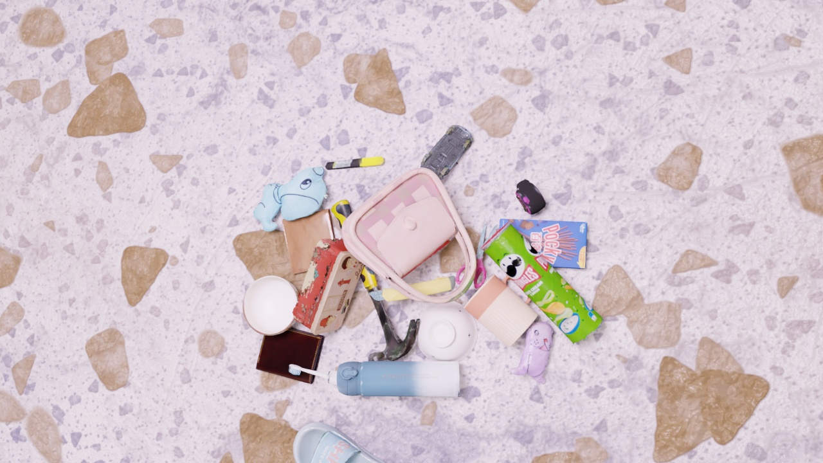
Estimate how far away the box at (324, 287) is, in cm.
110.0
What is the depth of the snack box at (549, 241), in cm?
107.6
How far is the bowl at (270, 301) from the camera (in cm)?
115.0
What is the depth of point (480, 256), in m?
1.07
